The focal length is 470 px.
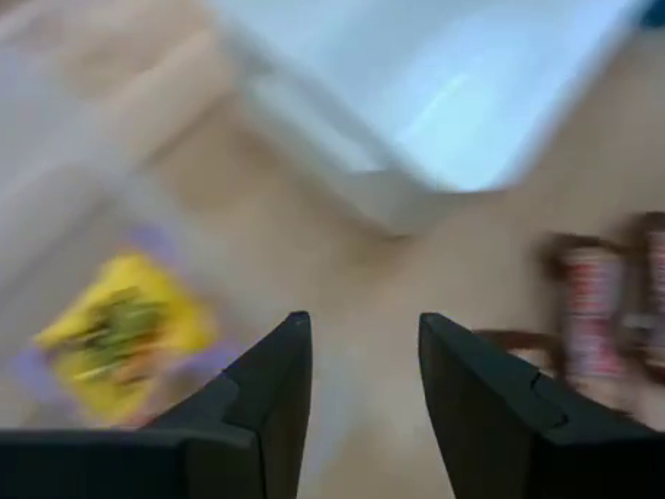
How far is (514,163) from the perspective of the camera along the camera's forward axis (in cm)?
16.8

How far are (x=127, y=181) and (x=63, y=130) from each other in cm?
4.3

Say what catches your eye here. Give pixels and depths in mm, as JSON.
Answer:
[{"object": "yellow packet", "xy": [124, 333], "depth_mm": 182}]

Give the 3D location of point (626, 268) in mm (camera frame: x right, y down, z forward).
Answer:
(153, 10, 247)

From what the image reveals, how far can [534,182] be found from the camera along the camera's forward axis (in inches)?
10.55

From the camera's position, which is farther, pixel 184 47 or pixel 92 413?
pixel 184 47

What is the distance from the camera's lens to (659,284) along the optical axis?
0.236 m

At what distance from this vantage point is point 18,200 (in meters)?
0.219

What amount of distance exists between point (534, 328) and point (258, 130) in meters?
0.172

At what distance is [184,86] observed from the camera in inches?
9.82

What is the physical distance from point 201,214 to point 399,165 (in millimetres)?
113

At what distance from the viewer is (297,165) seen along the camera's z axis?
230 mm

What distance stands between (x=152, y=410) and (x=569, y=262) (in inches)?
8.23

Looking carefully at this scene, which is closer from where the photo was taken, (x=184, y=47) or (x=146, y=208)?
(x=146, y=208)

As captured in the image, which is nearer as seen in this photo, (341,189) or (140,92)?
(341,189)

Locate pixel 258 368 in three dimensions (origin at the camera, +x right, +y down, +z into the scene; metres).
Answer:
(-0.012, 0.019, 0.076)

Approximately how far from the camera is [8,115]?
229mm

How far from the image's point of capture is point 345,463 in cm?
21.0
